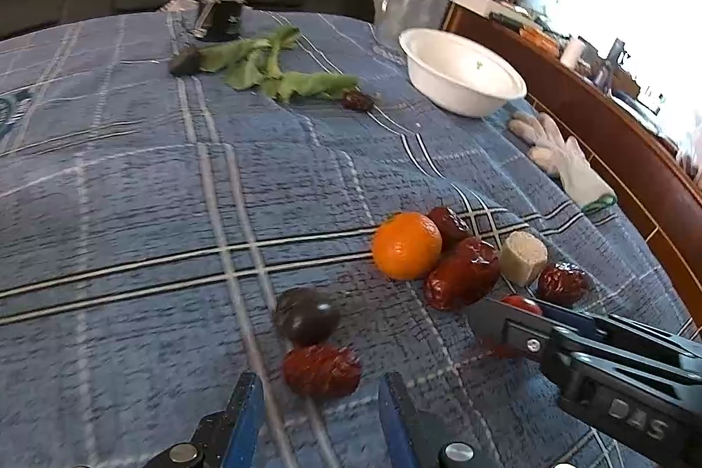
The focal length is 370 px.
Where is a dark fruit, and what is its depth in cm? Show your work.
Location: (321, 373)
Edge pixels: (283, 372), (361, 372)
Span in pixels = 361 - 283 = 78 px
True span ≈ 2.9 cm
Distance = focal length × true span / span in pixels = 370 × 2.9 / 78 = 13.8 cm
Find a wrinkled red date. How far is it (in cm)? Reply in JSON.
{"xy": [469, 271], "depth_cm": 16.5}
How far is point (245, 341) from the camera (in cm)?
14.6
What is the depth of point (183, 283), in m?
0.155
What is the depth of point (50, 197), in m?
0.156
